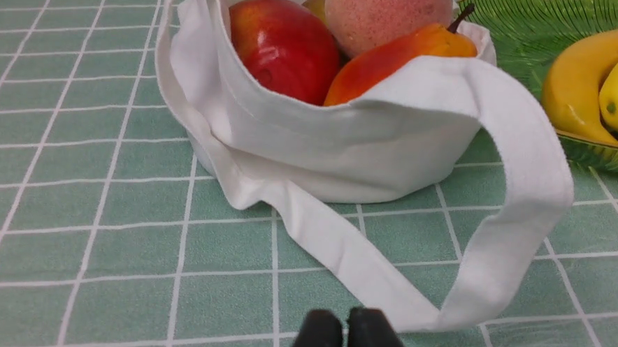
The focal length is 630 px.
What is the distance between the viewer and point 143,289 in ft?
1.020

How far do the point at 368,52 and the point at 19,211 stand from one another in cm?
21.0

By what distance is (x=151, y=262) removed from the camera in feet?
1.066

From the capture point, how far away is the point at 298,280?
1.029ft

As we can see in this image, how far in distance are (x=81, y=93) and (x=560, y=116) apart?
0.317 m

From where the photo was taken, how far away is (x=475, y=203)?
1.159 feet

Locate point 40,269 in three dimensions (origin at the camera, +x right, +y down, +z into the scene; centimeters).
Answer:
(-13.4, 4.9, 32.2)

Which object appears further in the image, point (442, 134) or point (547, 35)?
point (547, 35)

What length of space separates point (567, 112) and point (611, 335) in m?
0.146

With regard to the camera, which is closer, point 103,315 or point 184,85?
point 103,315

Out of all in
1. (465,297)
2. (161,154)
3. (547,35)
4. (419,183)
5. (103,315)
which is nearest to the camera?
(465,297)

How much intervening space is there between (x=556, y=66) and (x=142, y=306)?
11.23 inches

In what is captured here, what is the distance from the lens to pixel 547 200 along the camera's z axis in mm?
191

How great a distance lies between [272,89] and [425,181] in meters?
0.099

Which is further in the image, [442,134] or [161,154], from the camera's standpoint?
[161,154]

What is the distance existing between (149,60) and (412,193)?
0.238m

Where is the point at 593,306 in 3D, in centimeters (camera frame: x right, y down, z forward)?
(13.5, 6.3, 29.5)

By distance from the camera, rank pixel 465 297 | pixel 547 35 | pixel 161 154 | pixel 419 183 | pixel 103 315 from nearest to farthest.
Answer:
pixel 465 297, pixel 103 315, pixel 419 183, pixel 161 154, pixel 547 35

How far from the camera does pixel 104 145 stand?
1.320ft

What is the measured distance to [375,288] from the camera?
0.967 feet

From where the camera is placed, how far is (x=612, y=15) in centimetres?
49.8

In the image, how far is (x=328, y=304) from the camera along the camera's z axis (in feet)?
0.987

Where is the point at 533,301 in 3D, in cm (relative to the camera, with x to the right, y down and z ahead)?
(10.7, 6.1, 29.7)
